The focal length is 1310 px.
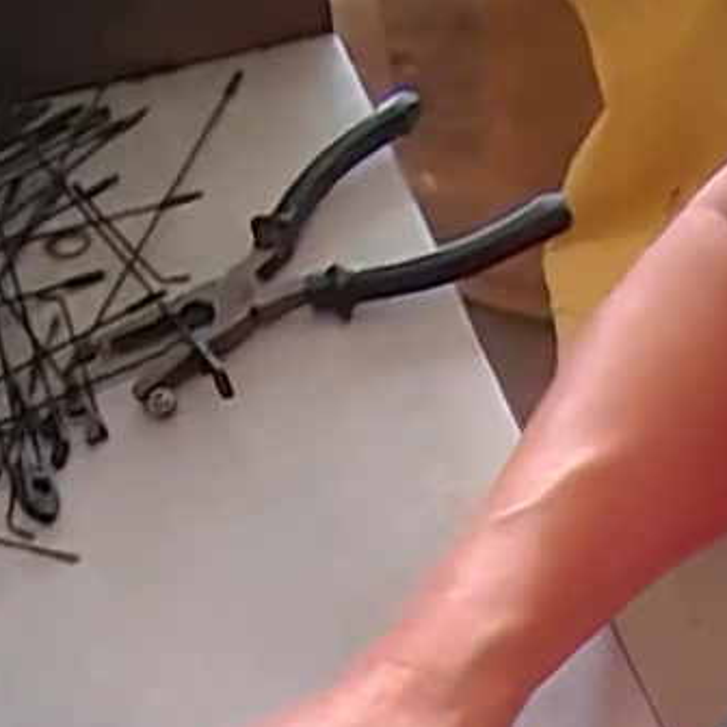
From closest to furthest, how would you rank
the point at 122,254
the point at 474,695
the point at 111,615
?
the point at 474,695 → the point at 111,615 → the point at 122,254

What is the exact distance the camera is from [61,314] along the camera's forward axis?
1.626 ft

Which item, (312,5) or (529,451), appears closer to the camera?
(529,451)

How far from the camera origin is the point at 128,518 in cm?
43.6

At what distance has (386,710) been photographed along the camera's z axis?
0.903ft

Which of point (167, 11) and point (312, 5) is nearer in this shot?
point (167, 11)

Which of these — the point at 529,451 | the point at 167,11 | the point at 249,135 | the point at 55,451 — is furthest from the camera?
the point at 167,11

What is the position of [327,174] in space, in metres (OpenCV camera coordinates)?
(-0.014, -0.076, 0.534)

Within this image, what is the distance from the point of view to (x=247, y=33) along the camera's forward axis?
3.022 feet

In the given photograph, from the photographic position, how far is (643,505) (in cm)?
34.9

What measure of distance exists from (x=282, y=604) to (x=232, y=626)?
0.017 metres

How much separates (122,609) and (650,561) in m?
0.166

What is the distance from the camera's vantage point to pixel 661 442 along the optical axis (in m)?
0.349

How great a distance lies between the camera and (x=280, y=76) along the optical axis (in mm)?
611

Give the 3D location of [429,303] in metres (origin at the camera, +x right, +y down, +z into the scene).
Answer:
(0.024, -0.022, 0.488)

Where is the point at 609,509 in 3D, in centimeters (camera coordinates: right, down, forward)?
(6.4, 3.8, 34.0)

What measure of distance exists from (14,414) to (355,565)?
14.2cm

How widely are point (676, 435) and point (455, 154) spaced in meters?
1.062

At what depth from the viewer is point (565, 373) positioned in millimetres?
375

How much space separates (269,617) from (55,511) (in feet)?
0.280

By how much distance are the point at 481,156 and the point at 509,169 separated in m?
0.058

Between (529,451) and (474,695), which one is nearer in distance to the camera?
(474,695)

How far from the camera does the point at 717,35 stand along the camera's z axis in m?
1.152
